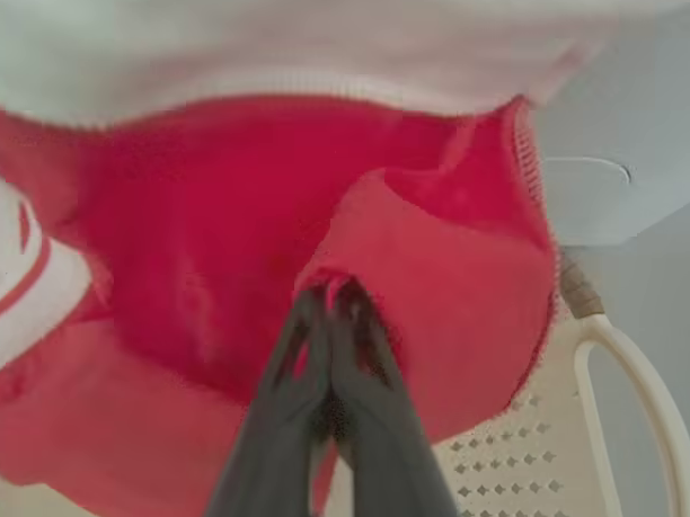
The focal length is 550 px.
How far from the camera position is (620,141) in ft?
0.85

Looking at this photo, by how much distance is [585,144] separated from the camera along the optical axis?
0.26m

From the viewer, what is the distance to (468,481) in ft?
0.80

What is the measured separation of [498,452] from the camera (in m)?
0.23

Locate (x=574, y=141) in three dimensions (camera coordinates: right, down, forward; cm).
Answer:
(10.7, -5.5, 25.8)

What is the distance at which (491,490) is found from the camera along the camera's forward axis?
0.23 meters

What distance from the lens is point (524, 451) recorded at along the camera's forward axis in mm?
218

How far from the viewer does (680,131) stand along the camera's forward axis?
258mm

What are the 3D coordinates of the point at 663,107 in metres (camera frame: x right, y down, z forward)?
(0.137, -0.065, 0.237)

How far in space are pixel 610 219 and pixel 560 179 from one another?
89mm

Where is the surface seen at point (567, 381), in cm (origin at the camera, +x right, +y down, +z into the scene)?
(8.2, 4.5, 20.3)

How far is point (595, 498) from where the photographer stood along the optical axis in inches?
7.38

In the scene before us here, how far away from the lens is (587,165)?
0.28 m
